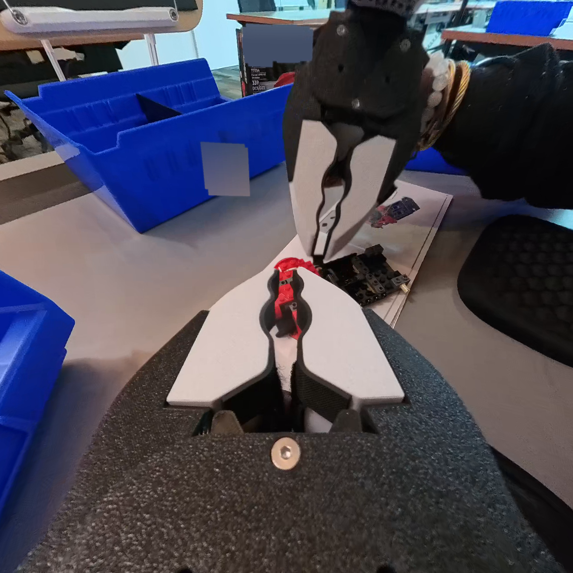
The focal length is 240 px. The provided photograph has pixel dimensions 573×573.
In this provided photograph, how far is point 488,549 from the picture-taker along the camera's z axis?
1.50 inches

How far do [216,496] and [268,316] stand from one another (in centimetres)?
6.1

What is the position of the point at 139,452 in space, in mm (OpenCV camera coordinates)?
(-33, 37, 54)

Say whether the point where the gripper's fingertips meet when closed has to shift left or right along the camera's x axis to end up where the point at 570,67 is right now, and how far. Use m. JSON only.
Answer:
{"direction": "right", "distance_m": 0.229}

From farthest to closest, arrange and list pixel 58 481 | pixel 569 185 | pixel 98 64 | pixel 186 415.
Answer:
pixel 98 64 → pixel 569 185 → pixel 58 481 → pixel 186 415

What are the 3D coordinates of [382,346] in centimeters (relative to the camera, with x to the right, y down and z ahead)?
(3.1, 2.0, 7.9)

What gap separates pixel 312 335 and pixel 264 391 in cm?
2.4

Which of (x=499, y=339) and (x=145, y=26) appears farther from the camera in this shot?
(x=145, y=26)

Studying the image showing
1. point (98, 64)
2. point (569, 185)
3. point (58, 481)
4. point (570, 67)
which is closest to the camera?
point (58, 481)

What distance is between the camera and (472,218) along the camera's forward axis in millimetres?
307

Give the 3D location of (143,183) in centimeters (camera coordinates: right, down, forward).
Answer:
(-14.7, -10.7, 24.8)

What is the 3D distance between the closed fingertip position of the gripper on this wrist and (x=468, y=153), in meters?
0.22

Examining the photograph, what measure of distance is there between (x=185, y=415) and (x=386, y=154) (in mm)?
185

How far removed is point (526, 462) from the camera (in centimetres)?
14.5

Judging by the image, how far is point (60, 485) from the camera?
0.14m

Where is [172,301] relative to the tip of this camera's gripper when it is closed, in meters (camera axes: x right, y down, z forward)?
(-0.104, 0.023, 0.076)

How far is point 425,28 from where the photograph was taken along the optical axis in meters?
3.23

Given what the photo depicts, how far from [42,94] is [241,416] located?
0.45 metres

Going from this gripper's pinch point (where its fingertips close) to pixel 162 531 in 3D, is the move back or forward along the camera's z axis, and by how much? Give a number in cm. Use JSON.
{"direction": "back", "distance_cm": 10.4}

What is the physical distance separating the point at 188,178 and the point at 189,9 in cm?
32.8

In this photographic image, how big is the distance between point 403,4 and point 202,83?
1.321 ft

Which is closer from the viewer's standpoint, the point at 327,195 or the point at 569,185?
the point at 569,185

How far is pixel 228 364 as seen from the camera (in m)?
0.07

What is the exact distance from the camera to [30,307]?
140 millimetres

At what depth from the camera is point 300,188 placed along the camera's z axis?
0.561ft

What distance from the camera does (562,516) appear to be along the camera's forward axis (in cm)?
11.7

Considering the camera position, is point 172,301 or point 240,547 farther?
point 172,301
